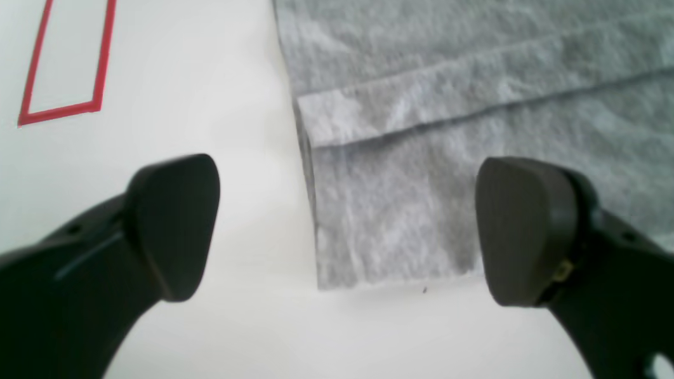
Range to the red-outlined rectangle near (x=64, y=48)?
Answer:
Approximately 298 mm.
Between the red-outlined rectangle near (x=64, y=48) and the spot at (x=393, y=77), what's the distance?
Answer:
Straight line: 279 mm.
If I'm looking through this camera, how far away is the spot at (x=442, y=105)?
Answer:
About 196 mm from the camera.
